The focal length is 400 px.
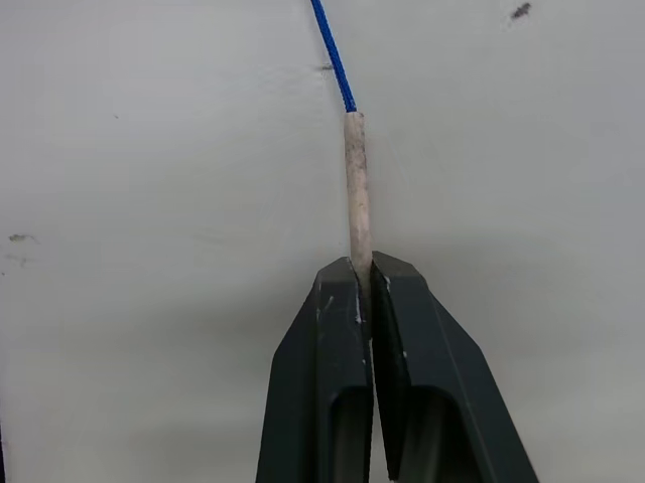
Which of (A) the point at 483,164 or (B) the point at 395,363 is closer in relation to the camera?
(B) the point at 395,363

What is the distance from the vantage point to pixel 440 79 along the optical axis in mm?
105

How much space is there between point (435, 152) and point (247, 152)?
0.165 feet

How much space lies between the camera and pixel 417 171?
103 millimetres

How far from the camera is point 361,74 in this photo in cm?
10.5

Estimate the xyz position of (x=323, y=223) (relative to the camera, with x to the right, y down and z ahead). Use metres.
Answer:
(0.000, -0.004, 0.104)

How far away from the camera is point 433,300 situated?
7.3cm

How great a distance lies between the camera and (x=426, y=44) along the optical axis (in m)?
0.106

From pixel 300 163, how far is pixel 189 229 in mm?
35

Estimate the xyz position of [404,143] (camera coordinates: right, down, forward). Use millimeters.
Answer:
(22, -25, 104)

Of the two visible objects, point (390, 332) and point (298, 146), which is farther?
point (298, 146)

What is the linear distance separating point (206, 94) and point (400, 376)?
8.9 centimetres

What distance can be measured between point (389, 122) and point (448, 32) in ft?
0.100

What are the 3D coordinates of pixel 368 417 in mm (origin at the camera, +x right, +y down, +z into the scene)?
(7, 28, 62)

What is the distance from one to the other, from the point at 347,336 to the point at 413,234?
4.5cm

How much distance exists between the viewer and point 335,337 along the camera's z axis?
0.214ft

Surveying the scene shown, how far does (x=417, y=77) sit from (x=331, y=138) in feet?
0.094

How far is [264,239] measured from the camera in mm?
105

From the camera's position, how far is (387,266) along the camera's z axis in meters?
0.085

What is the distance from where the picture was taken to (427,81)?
0.345 ft
